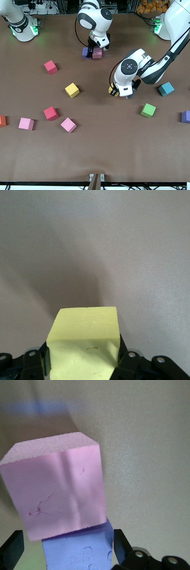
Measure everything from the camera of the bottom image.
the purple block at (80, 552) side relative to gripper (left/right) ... Right.
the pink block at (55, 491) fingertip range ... 8.1 cm.
